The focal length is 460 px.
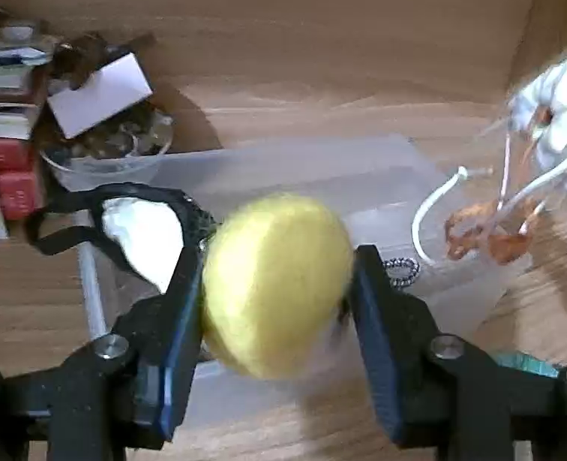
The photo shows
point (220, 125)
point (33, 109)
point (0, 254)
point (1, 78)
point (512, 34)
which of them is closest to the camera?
point (1, 78)

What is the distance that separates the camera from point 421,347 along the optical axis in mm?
83

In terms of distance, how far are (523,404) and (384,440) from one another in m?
0.19

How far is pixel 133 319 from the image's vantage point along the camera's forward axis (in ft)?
0.30

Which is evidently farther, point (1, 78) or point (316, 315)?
point (1, 78)

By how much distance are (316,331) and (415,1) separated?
0.40 meters

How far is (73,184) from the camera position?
0.25 meters

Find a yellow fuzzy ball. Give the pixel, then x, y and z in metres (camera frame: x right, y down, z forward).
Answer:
(274, 290), at (-0.002, 0.012, 0.092)

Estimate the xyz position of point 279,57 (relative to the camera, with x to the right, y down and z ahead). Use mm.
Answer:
(-4, -155, 394)

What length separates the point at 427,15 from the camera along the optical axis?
41.0 centimetres

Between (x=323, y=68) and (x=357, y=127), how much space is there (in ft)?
0.27

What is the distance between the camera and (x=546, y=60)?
17.05 inches

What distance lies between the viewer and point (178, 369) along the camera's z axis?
0.263 ft

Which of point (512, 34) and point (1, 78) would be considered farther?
point (512, 34)

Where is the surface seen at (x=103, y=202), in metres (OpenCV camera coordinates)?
(-0.096, -0.013, 0.232)

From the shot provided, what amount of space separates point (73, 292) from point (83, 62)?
0.15m

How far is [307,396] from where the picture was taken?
255 millimetres

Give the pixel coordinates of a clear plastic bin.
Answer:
[319, 176]

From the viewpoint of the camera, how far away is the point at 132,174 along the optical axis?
10.91 inches
